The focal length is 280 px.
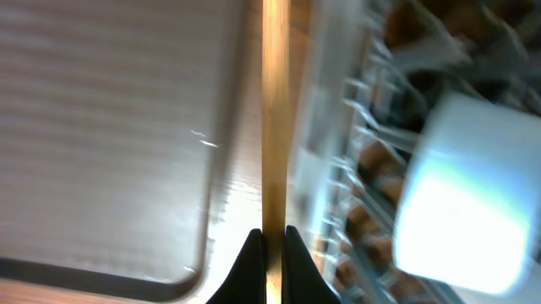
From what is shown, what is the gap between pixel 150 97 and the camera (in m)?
0.233

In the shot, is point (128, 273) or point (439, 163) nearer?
point (439, 163)

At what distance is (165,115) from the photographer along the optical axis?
23.6 centimetres

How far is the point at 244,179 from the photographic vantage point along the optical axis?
24.6cm

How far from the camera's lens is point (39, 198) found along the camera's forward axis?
0.254 metres

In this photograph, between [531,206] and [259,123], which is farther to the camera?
[259,123]

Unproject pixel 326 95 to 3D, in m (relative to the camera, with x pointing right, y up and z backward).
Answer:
(0.049, 0.046, -0.227)

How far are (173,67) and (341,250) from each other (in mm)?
217

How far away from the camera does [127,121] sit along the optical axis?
0.778ft

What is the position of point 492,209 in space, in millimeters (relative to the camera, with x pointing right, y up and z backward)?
(102, -26, -123)

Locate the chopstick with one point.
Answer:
[274, 110]

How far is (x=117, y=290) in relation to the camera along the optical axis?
271mm

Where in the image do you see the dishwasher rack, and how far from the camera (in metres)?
(371,127), 0.225 metres

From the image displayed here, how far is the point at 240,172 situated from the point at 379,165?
122mm

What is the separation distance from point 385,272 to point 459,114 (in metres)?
0.175

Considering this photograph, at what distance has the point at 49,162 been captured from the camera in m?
0.247

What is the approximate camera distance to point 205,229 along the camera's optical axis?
257 mm

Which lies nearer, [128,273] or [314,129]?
[314,129]

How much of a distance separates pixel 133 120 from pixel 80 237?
0.129 meters
